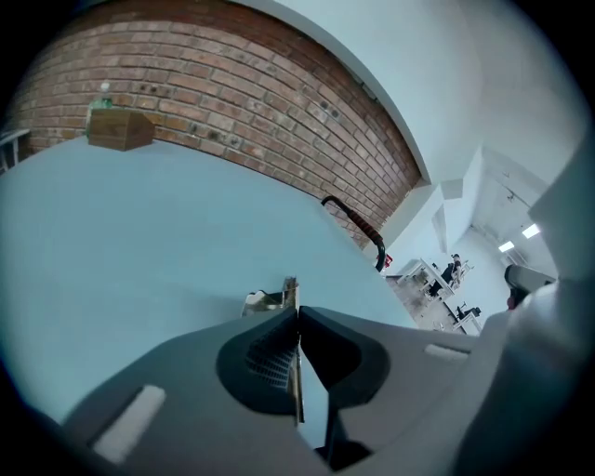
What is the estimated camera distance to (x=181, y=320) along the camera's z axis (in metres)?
0.097

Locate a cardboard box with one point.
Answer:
(120, 129)

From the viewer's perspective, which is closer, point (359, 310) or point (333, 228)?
point (359, 310)

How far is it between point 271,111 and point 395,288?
3.058m

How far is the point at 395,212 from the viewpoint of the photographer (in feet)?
3.821

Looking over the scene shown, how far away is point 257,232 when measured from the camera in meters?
0.264

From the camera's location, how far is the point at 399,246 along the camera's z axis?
1.269 m

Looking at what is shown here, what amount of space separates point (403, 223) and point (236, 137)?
139.6 centimetres

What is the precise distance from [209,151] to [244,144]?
0.500 feet

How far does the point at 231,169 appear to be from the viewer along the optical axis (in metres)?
0.476

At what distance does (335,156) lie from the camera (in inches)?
26.95

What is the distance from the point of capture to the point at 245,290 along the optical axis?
0.530 feet

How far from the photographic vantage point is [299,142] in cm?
59.0

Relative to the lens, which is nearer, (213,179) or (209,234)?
(209,234)

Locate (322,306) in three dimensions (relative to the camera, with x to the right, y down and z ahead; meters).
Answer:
(0.039, 0.107, 0.201)

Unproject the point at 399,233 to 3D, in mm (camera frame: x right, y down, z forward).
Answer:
(935, -29, 1111)

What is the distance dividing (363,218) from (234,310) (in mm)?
1158

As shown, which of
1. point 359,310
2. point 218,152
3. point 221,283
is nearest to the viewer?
point 221,283
